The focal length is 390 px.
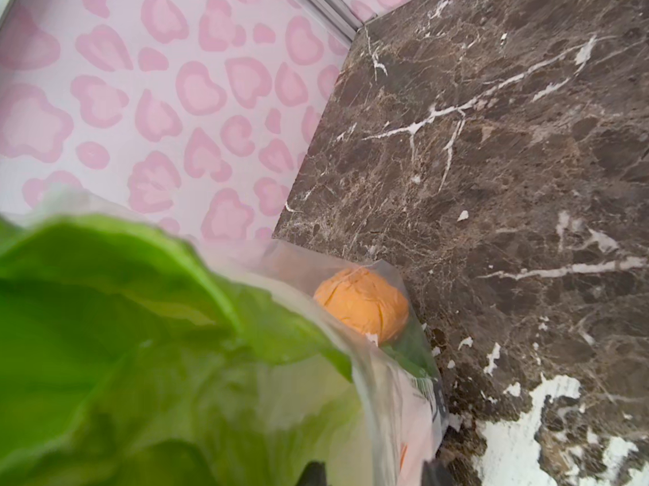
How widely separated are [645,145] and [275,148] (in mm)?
556

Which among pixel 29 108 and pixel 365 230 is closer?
pixel 365 230

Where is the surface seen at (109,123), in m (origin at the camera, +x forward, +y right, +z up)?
(0.582, -0.291, 0.153)

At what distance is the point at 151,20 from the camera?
58.8 centimetres

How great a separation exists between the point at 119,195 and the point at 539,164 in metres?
0.553

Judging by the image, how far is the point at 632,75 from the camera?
23.7cm

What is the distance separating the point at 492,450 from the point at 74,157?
23.62 inches

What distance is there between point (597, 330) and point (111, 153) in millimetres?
613

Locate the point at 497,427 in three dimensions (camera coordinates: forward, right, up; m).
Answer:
(0.225, 0.109, -0.108)

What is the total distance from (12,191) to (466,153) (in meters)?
0.559

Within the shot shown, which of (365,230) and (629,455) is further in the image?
(365,230)

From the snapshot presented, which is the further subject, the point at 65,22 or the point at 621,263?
the point at 65,22

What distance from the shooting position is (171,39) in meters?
0.602

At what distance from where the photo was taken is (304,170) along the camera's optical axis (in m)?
0.617

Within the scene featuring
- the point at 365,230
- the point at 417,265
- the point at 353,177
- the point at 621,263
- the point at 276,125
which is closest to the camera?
the point at 621,263

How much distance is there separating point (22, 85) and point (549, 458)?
0.667 meters

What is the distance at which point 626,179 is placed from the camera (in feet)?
0.711

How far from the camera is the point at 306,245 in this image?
523 mm

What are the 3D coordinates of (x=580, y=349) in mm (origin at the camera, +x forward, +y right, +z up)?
(203, 147, -57)

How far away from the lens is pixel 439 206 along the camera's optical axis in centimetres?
34.3

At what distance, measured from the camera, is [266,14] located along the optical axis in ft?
2.144

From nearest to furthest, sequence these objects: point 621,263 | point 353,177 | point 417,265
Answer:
point 621,263, point 417,265, point 353,177

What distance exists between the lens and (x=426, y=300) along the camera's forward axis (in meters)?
0.312
